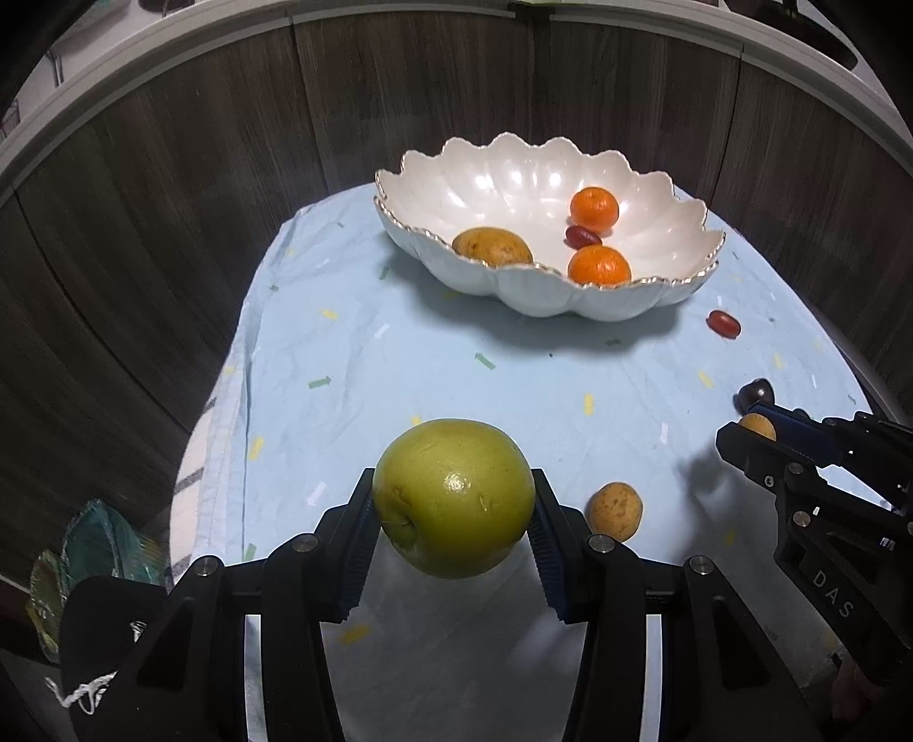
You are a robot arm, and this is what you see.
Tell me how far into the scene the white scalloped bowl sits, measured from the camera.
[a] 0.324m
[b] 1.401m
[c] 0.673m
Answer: [a] 0.324m
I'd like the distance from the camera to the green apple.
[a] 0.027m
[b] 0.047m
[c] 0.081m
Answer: [c] 0.081m
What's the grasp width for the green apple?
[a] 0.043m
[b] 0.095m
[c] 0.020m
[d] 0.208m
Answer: [a] 0.043m
